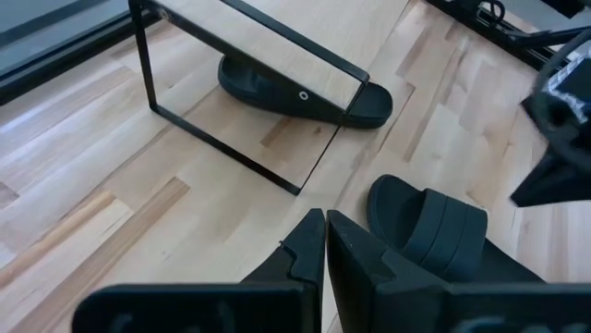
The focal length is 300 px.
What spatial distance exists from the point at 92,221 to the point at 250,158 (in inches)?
6.75

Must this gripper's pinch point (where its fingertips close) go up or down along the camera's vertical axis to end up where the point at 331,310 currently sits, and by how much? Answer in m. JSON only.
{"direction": "down", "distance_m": 0.126}

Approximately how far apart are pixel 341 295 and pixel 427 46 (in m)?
0.586

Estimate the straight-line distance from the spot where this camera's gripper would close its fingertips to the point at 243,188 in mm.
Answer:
241

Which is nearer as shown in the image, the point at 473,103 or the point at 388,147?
the point at 388,147

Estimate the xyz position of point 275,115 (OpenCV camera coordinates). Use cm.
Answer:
(-3.0, -7.1, 39.8)

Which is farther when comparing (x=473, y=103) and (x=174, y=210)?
(x=473, y=103)

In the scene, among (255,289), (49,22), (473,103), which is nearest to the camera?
(255,289)

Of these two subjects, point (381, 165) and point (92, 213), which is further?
point (381, 165)

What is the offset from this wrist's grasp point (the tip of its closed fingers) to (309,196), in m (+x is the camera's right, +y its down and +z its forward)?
(0.003, 0.013, 0.241)

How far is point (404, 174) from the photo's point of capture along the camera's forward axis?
393 millimetres

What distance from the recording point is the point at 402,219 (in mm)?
341

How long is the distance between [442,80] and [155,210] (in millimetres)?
490

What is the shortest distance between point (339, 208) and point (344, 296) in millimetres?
277

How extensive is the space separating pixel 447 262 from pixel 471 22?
1.812 feet

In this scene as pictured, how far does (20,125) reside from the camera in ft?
1.032

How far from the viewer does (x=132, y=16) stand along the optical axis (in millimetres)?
255

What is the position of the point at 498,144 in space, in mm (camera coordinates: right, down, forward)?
(316, -39, 469)

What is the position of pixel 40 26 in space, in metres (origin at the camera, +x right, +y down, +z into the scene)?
(-0.324, -0.179, 0.372)

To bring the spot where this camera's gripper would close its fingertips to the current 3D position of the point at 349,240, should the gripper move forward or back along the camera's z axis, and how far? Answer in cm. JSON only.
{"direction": "back", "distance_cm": 3.2}

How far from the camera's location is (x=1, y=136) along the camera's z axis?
305mm

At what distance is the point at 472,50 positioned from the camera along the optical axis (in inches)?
22.97

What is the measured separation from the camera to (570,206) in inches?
17.78

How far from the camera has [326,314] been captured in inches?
11.97

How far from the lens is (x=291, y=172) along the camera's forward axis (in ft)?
1.184

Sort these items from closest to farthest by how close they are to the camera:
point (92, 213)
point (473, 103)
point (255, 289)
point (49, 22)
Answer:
point (255, 289) → point (92, 213) → point (49, 22) → point (473, 103)

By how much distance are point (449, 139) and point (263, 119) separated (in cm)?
27.7
